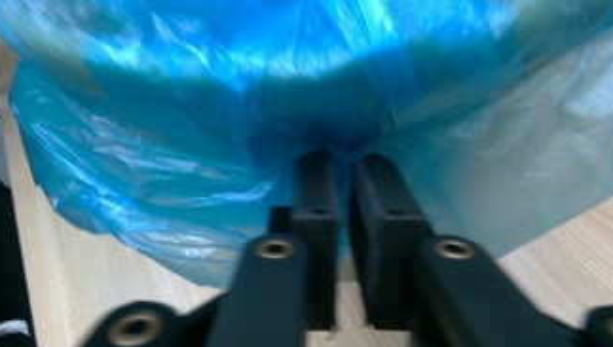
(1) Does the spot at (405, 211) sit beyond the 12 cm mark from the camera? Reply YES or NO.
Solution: NO.
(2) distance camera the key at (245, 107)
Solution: This image doesn't seem to have a key in it.
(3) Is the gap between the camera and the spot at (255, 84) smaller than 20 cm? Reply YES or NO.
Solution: YES.
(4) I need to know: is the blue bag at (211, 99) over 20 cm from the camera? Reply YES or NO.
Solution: NO.
